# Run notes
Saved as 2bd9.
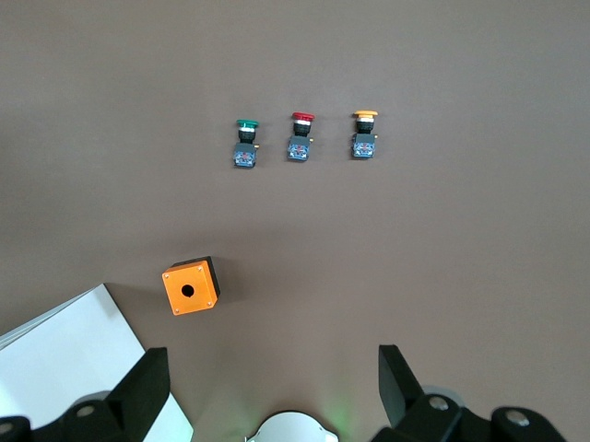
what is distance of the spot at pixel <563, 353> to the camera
Around 69.3 cm.
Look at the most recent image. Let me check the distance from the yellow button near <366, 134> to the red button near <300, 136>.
Around 11.0 cm.
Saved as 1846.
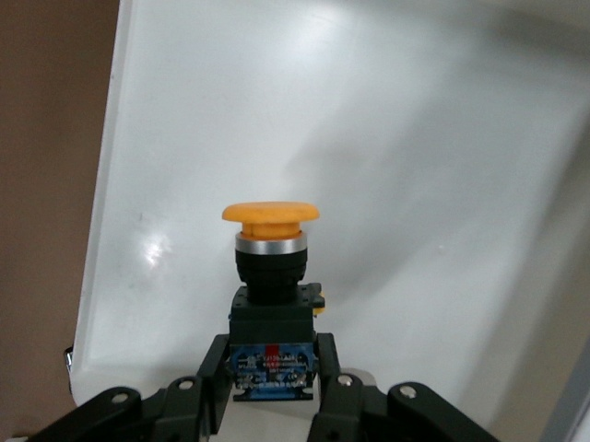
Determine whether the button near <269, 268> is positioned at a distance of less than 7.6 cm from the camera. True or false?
False.
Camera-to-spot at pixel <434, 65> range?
Around 17.7 cm.
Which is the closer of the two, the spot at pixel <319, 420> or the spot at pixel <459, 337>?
The spot at pixel <319, 420>.
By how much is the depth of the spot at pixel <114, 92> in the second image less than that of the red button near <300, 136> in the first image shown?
42.9 cm.
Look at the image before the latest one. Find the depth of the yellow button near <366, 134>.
Around 60.0 cm.
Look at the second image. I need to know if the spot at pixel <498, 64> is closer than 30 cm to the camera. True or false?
True.
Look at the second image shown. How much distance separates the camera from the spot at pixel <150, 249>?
Around 20.2 cm.
